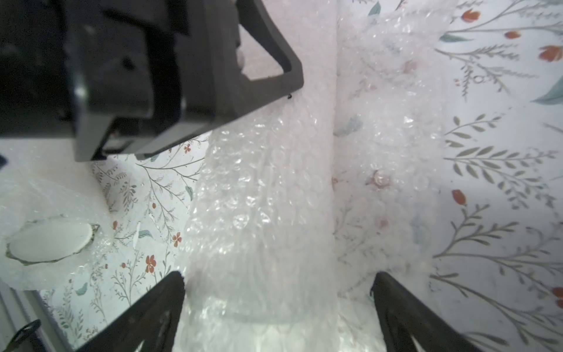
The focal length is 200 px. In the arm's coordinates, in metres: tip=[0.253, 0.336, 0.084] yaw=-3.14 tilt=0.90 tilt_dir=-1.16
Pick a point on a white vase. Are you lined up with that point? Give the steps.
White vase: pixel (48, 240)
Spot straight below the gripper: (320, 271)
Offset right in the picture ≈ -0.316 m
Offset up in the picture ≈ 0.019 m
Picture right, in the arm's axes = (cos(yaw), sin(yaw)) = (cos(-3.14), sin(-3.14)) = (-1.000, -0.002)
Picture up, in the arm's axes = (-sin(yaw), cos(yaw)) = (0.002, -1.000)
Move = offset right × picture right + offset up × picture up = -0.316 × (-1.000, -0.002) + 0.019 × (0.002, -1.000) = (0.316, -0.018) m
Goal = tip + move = (0.253, 0.336) + (0.316, -0.018) = (0.569, 0.318) m
Distance to move = √(0.316² + (-0.018)²) = 0.317 m
Lined up (within 0.02 m)? 0.317 ≥ 0.02, so no
